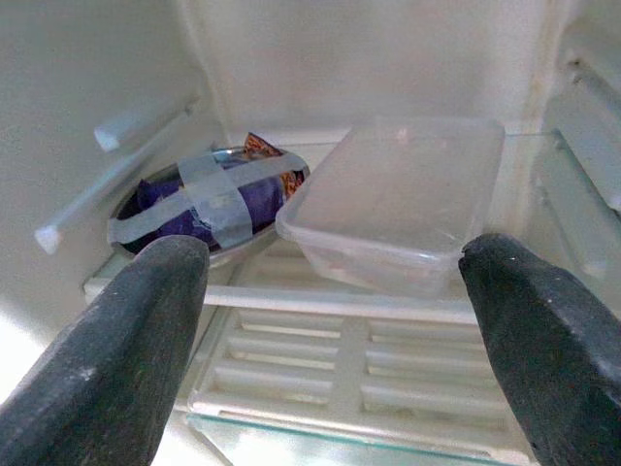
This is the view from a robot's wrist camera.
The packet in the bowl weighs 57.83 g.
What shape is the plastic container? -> Rectangular
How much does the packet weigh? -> The packet weighs 57.83 g.
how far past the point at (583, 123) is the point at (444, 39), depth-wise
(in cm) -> 4.9 cm.
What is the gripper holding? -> It doesn't appear to be holding anything, as its fingers are wide apart, though one overlaps a corner of the plastic container in view.
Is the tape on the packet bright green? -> No, it's pale and whitish.
